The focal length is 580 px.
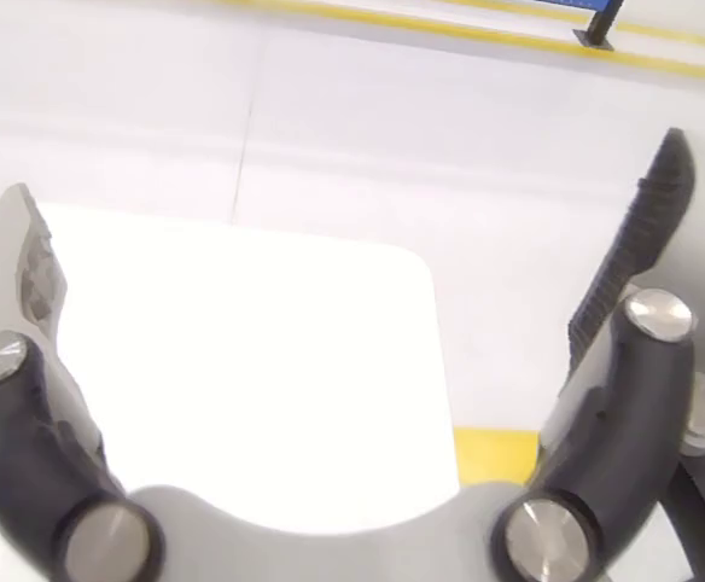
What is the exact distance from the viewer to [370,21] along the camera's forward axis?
1.859 meters

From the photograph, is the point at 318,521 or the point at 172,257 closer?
the point at 318,521

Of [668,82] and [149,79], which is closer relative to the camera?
[149,79]

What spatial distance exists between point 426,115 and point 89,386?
140.2 centimetres

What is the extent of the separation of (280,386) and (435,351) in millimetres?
118

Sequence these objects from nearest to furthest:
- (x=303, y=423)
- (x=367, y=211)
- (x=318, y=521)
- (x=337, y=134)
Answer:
(x=318, y=521) → (x=303, y=423) → (x=367, y=211) → (x=337, y=134)

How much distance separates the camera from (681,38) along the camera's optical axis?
216.6cm

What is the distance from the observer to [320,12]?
184.2 cm

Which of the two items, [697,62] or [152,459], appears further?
[697,62]

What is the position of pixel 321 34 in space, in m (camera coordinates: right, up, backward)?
(-0.106, 0.821, -1.769)

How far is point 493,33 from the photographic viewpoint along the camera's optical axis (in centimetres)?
193.6

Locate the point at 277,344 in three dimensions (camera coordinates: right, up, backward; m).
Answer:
(-0.054, -0.037, -0.427)

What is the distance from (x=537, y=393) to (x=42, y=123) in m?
1.286

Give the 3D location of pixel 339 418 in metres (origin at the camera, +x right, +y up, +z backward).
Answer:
(-0.009, -0.081, -0.404)

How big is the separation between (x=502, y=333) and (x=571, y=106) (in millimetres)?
916

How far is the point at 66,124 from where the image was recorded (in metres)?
1.379

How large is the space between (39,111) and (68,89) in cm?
10.5

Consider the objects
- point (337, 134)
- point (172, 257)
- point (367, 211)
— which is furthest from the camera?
point (337, 134)

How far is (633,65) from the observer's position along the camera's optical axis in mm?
1970

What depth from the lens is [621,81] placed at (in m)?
1.902

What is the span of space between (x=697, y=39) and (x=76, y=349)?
8.525 ft

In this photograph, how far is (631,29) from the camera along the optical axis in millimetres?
2132

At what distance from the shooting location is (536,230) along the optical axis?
1.432 metres
